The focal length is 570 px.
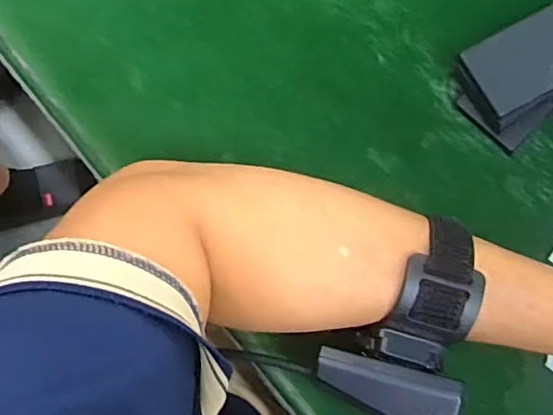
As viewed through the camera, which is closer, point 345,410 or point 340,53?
point 345,410

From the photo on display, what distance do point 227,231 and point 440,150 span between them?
15.5 cm

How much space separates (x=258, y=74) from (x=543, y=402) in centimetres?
24.1

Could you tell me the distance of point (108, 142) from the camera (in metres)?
0.324

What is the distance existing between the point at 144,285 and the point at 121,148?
13.9cm

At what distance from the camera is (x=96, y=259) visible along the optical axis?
207 mm

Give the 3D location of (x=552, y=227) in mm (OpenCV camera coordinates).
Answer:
(153, 12, 339)

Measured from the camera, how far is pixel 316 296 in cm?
25.8

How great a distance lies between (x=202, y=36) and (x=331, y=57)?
0.078 metres

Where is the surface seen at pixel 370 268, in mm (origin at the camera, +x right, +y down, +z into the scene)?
(41, 28, 260)

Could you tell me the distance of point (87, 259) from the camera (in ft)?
0.676

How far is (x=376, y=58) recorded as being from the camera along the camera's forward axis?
13.82 inches

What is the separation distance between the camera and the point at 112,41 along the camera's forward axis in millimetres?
338

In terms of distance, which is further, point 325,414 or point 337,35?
point 337,35

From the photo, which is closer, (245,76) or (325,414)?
(325,414)

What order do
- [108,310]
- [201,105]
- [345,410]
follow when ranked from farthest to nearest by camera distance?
1. [201,105]
2. [345,410]
3. [108,310]

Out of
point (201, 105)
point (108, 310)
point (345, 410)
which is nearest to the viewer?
point (108, 310)

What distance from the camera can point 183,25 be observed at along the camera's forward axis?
0.344m

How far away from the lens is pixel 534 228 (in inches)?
13.30

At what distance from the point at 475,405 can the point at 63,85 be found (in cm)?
29.0

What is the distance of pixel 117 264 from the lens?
0.208 m

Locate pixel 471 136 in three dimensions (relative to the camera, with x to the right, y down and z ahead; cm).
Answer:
(11.1, -4.0, 34.6)

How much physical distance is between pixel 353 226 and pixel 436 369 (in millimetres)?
86
